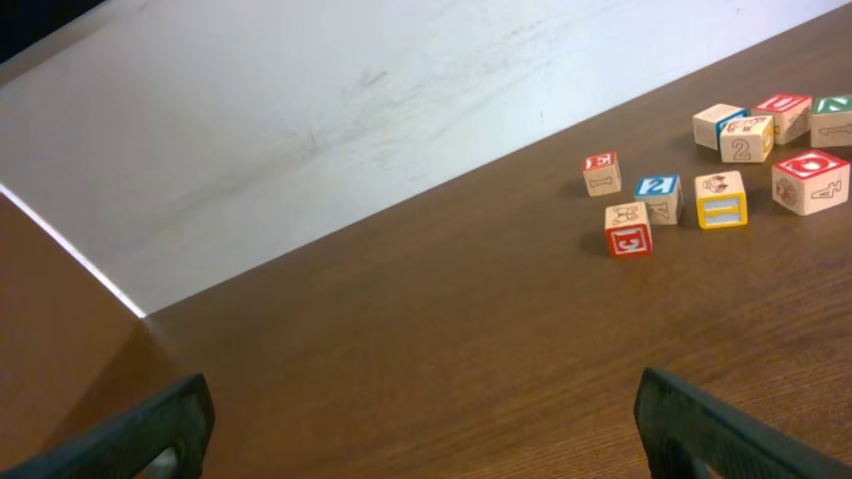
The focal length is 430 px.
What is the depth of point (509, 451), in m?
0.255
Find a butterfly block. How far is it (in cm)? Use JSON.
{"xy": [808, 177], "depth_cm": 29.0}
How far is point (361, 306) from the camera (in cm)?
44.9
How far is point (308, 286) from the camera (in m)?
0.537
